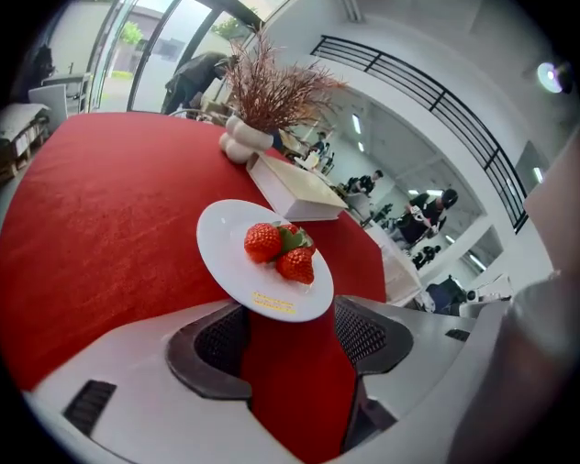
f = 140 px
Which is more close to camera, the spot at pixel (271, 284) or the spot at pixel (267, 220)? spot at pixel (271, 284)
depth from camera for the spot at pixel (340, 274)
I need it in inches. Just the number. 8.3
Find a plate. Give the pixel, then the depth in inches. (228, 244), 5.0 inches
